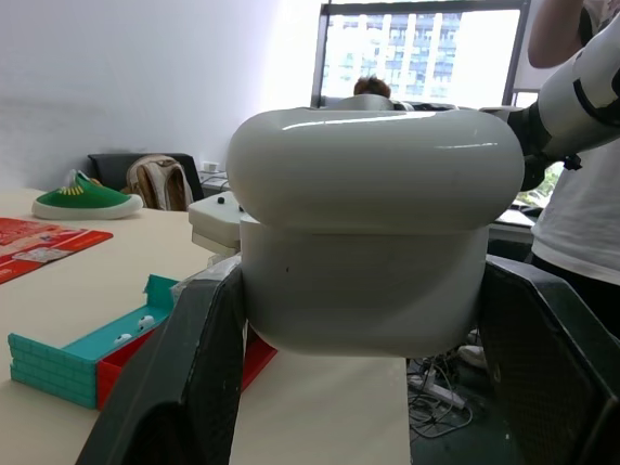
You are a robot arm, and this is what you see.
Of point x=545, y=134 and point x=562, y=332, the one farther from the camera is point x=545, y=134.
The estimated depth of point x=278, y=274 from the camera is 88 millimeters.
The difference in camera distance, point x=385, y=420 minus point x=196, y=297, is 216 millimeters.
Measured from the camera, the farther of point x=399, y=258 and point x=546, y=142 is point x=546, y=142.
